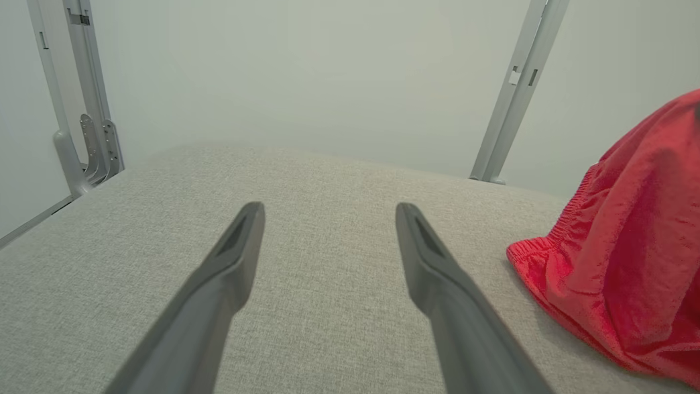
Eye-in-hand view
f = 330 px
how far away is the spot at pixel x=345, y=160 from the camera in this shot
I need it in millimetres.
Looks like 493 millimetres.
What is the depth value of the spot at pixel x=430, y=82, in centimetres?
It's roughly 74.2 centimetres from the lens.
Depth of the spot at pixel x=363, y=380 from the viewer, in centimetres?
Roughly 20.9 centimetres.
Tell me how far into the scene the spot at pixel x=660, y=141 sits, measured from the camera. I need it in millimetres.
That's 218 millimetres.
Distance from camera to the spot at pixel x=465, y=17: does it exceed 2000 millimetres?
No
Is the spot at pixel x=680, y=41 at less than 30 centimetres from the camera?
No
